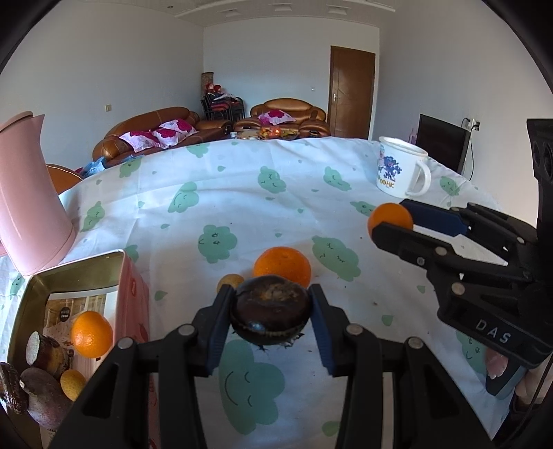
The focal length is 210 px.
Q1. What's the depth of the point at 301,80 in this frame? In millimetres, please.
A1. Around 3175 mm.

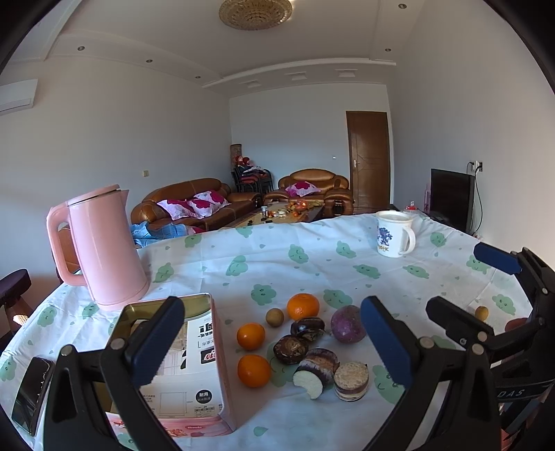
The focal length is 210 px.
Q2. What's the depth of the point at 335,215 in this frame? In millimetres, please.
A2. Around 3112 mm.

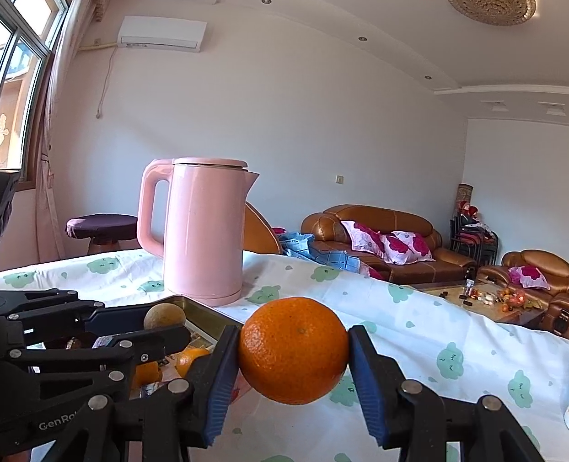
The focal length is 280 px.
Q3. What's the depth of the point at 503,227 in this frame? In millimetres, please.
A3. Around 3244 mm.

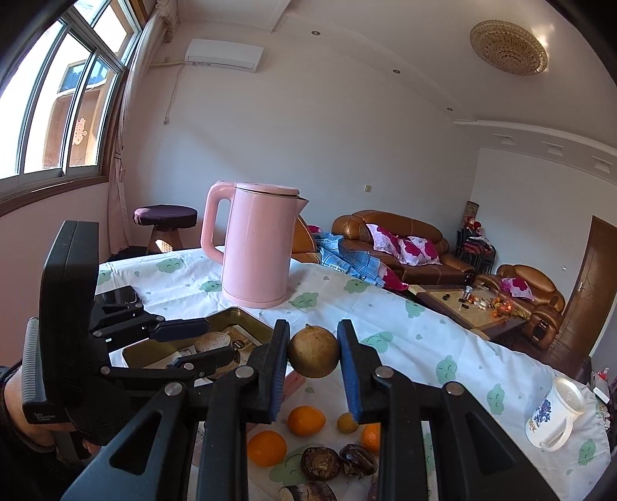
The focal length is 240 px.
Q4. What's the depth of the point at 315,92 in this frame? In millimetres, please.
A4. Around 2158 mm.

